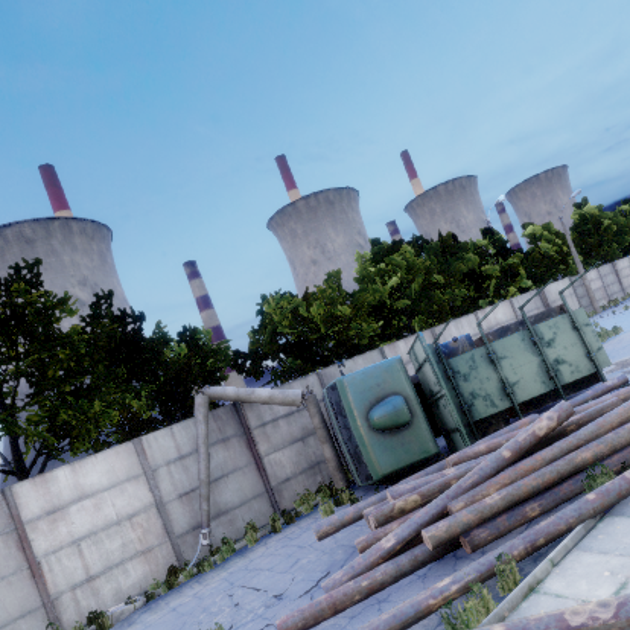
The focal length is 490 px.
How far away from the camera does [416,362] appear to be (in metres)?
13.9

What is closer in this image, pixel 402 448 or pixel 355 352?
pixel 402 448

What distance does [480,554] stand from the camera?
721 centimetres

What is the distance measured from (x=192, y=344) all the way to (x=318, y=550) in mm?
12682

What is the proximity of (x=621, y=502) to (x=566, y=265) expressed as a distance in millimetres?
43016

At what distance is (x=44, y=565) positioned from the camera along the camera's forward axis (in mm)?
11824

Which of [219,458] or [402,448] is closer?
[402,448]

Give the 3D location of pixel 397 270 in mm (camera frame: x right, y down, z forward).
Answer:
(3789, -1918, 21507)

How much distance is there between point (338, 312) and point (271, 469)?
7.19m

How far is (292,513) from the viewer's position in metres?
13.9

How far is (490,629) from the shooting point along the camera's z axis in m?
4.88

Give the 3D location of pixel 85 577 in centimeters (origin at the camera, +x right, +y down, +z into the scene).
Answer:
(-545, 639, 1206)

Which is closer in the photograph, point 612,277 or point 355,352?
point 355,352

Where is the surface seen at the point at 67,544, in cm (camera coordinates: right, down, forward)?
(-587, 558, 1214)

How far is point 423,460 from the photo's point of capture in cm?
1180

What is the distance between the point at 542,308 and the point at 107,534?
2096cm

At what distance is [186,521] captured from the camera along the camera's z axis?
13.4m

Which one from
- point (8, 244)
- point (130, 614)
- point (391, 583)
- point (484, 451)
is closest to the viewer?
point (391, 583)

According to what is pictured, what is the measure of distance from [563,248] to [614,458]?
4219 centimetres

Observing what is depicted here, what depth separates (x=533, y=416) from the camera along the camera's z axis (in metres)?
10.3

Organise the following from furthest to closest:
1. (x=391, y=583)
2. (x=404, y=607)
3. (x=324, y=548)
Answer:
(x=324, y=548), (x=391, y=583), (x=404, y=607)

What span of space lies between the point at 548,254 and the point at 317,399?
35.4 meters

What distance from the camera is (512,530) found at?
24.3 feet
